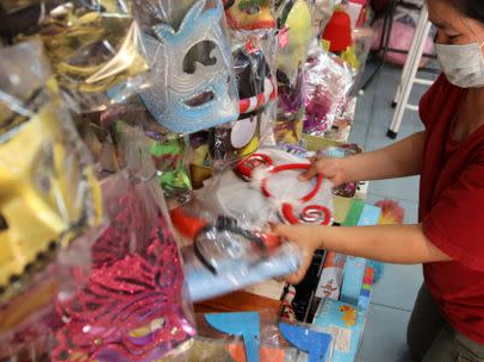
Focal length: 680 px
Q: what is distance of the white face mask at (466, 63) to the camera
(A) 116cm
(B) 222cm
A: A
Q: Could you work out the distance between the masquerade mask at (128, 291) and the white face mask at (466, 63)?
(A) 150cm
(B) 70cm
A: B
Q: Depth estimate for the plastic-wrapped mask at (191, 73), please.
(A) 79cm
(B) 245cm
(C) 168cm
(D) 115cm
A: A
